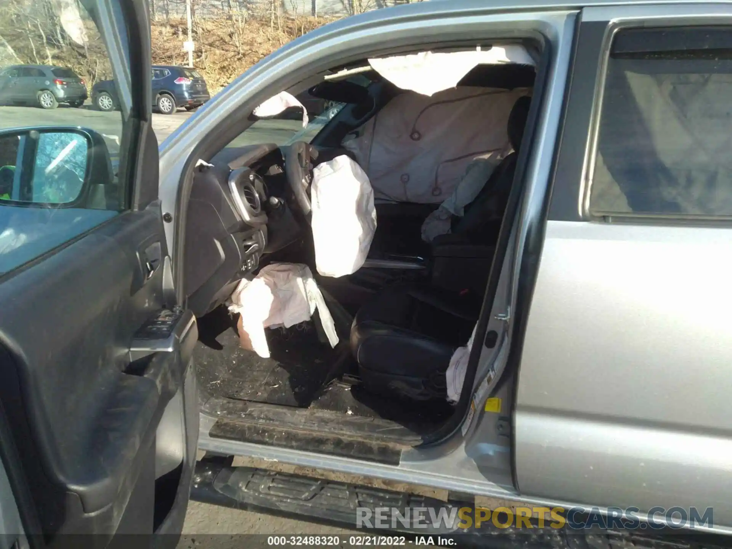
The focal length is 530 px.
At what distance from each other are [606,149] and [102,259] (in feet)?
4.42

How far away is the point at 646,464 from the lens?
4.87 ft

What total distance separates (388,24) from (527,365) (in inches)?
45.2

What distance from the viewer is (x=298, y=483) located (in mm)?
1914

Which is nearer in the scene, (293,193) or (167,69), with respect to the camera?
(293,193)

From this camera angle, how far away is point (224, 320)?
2.85 m

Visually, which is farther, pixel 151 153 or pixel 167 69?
pixel 167 69

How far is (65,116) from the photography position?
1.39m

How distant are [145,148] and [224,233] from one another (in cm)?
66

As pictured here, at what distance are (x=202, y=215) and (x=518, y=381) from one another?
138 cm

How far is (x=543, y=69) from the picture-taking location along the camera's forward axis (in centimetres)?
152

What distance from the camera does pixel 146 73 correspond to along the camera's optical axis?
154 cm

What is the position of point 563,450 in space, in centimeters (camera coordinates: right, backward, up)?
(57, -154, -51)

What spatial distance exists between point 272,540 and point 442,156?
2.25m

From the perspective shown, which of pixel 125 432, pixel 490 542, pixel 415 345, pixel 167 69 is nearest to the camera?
pixel 125 432

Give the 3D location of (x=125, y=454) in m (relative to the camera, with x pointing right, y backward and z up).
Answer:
(-0.51, -1.12, -0.38)

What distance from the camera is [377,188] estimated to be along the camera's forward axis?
336 cm

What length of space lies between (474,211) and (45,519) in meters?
2.11

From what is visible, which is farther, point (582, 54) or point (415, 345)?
point (415, 345)

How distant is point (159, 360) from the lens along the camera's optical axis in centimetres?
137

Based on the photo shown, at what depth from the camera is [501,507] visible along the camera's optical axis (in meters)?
1.94

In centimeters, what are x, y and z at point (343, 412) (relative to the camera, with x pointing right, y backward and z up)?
(-9, -218, -56)

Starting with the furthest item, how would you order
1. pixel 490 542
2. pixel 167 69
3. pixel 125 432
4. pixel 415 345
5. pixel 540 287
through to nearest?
pixel 167 69 > pixel 415 345 > pixel 490 542 > pixel 540 287 > pixel 125 432
